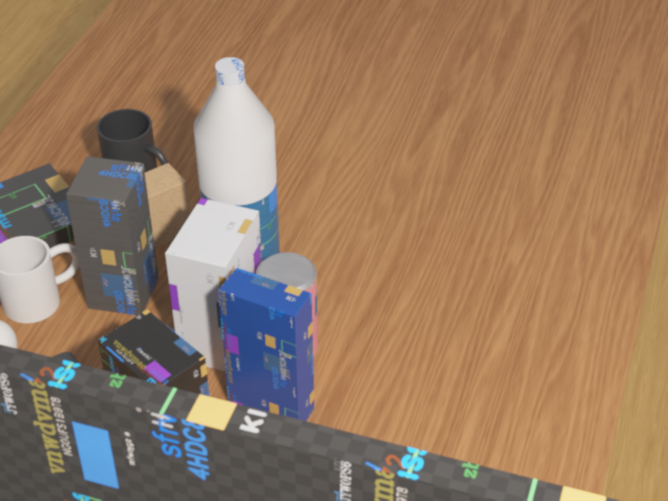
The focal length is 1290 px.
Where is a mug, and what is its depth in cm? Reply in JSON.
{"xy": [34, 285], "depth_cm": 148.2}
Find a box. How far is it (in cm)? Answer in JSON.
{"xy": [113, 235], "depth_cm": 144.0}
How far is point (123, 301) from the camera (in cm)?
151.1
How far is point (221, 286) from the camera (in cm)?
130.2
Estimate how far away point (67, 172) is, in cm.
172.1
